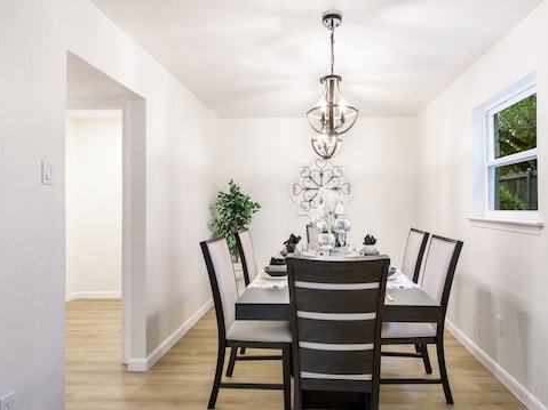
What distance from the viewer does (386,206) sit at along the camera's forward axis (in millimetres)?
5213

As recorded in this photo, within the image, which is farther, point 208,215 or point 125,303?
point 208,215

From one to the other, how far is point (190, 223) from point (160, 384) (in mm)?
1796

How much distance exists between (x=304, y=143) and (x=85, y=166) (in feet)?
9.67

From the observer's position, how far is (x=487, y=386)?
2629mm

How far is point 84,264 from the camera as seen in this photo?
218 inches

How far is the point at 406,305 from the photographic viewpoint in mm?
1989

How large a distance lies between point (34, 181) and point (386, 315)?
184 centimetres

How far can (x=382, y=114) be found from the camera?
508 cm

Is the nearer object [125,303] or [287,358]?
[287,358]

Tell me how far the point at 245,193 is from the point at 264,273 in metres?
2.66

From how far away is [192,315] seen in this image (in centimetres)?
429

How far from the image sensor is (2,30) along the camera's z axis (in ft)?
5.85

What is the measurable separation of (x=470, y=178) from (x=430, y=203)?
1310 millimetres

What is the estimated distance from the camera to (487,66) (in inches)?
117

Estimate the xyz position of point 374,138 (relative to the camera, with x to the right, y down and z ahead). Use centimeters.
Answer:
(136, -90, 525)

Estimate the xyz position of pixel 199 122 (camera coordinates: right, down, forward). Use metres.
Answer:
(-0.84, -0.94, 4.63)

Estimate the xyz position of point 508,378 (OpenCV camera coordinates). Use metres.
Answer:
(1.61, 1.19, 2.59)

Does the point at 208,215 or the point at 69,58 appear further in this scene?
the point at 208,215

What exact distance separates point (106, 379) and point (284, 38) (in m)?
2.78

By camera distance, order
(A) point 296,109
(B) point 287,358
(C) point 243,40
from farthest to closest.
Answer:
(A) point 296,109
(C) point 243,40
(B) point 287,358

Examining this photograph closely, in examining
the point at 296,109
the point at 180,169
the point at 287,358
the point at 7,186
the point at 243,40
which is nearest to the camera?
the point at 7,186

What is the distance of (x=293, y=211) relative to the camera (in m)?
5.36
